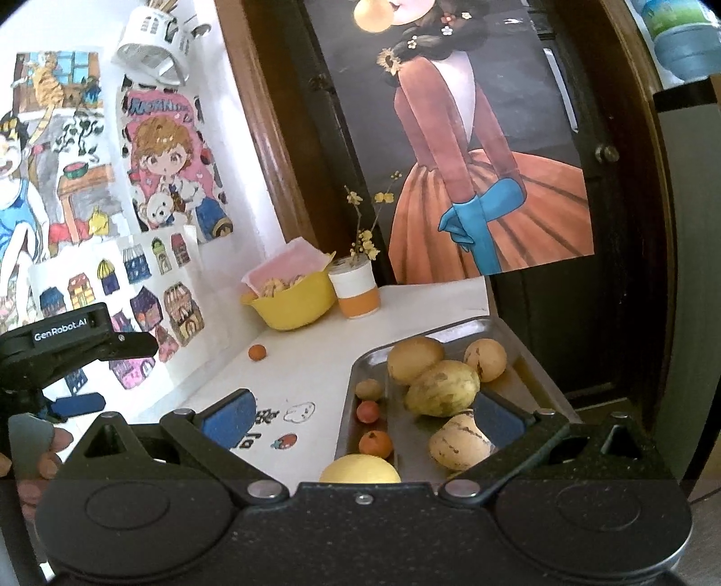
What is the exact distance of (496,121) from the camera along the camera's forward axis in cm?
71.8

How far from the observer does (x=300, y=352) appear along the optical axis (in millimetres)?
565

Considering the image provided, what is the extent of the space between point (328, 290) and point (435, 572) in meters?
0.63

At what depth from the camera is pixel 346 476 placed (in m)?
0.20

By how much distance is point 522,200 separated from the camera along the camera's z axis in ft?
2.57

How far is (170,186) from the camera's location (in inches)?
20.98

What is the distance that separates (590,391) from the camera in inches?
36.45

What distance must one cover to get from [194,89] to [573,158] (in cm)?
95.6

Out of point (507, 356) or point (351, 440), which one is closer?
point (351, 440)

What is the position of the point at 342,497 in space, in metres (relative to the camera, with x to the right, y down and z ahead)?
(-0.004, 0.033, 0.054)

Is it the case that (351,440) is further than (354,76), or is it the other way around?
(354,76)

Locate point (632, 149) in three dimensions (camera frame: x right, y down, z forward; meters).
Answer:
(0.649, -0.392, 0.548)

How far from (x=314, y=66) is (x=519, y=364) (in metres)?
0.93

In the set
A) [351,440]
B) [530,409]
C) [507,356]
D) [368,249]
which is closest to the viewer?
[530,409]

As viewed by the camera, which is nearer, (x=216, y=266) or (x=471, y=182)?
(x=216, y=266)

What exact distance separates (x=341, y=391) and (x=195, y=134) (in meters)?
0.62

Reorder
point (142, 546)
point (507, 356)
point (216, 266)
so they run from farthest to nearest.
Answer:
point (216, 266) > point (507, 356) > point (142, 546)

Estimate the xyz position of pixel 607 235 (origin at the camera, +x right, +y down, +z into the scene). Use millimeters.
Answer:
(674, -213, 741)

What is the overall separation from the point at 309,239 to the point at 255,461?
0.55 m

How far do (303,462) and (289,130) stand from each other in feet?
2.38

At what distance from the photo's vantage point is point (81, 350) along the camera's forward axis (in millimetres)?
136

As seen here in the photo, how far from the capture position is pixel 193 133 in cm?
59.0

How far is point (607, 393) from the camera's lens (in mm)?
906
